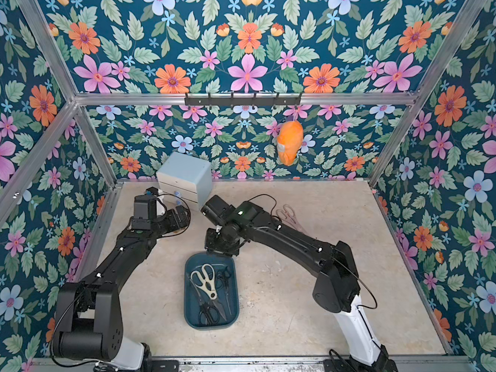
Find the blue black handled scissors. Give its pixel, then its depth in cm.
(205, 315), 84.6 cm
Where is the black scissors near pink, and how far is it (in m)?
(225, 273), 0.934 m
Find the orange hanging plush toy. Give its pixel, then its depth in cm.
(290, 142), 98.8 cm
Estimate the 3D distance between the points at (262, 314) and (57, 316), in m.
0.593
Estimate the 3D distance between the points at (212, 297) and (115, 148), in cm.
72.5
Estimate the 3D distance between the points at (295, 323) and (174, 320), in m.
0.375
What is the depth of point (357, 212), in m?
1.121
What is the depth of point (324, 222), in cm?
109.3
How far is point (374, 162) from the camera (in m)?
1.196
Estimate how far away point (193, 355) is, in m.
0.793
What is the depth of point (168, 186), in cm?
106.6
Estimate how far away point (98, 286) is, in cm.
46.8
